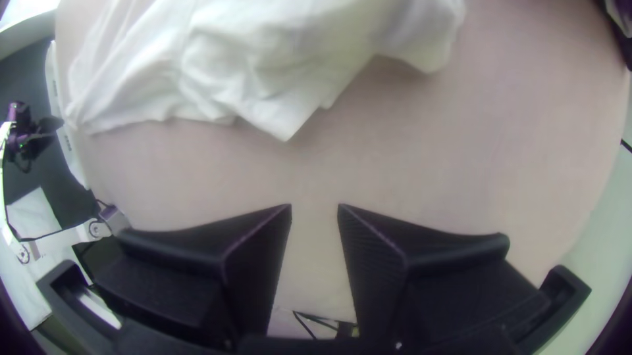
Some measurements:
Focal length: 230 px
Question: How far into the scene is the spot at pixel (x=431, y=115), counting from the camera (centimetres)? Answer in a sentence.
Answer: In this image, the depth of the spot at pixel (x=431, y=115) is roughly 13.7 cm.

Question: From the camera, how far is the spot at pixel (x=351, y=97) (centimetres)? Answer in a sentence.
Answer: The spot at pixel (x=351, y=97) sits 14.7 cm from the camera.

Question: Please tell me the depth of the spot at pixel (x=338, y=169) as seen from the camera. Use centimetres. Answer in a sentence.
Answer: In camera coordinates, the spot at pixel (x=338, y=169) has a depth of 17.5 cm.

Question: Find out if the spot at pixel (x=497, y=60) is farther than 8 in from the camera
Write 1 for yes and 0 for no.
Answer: 0

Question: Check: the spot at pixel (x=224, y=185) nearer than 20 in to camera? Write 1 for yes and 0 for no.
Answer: 1

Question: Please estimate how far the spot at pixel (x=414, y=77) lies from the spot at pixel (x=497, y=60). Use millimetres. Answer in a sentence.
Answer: Between the spot at pixel (x=414, y=77) and the spot at pixel (x=497, y=60), the distance is 64 mm.

